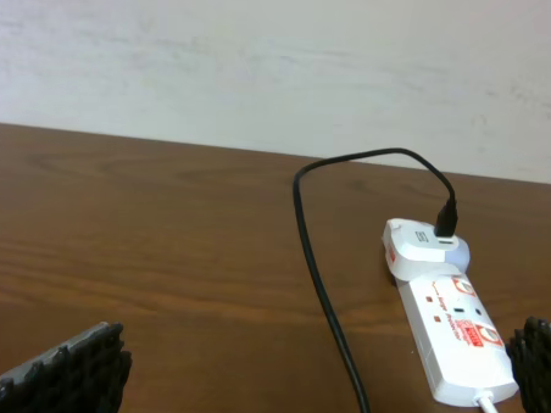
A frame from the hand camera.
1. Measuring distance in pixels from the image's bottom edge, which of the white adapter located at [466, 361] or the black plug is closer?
the white adapter
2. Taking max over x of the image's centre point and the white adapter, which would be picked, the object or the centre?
the object
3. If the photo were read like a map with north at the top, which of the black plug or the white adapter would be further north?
the black plug
